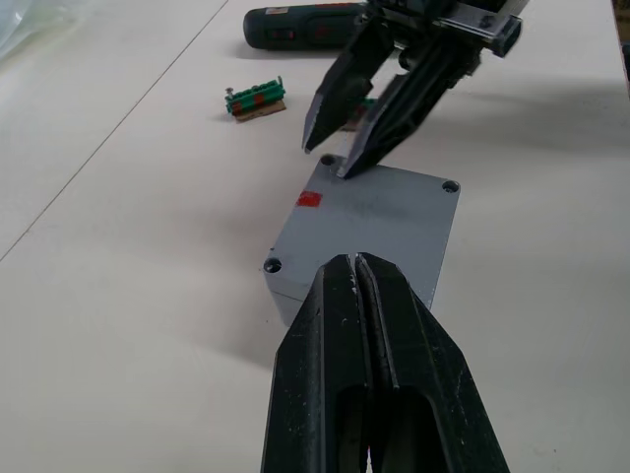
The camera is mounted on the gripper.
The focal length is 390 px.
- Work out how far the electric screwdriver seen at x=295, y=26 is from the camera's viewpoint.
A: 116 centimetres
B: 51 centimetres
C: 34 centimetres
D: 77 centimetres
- C: 34 centimetres
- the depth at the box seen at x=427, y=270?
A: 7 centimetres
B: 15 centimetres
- B: 15 centimetres
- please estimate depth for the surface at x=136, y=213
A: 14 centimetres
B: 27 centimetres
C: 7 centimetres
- B: 27 centimetres
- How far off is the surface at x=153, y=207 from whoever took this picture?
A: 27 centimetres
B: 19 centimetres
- A: 27 centimetres
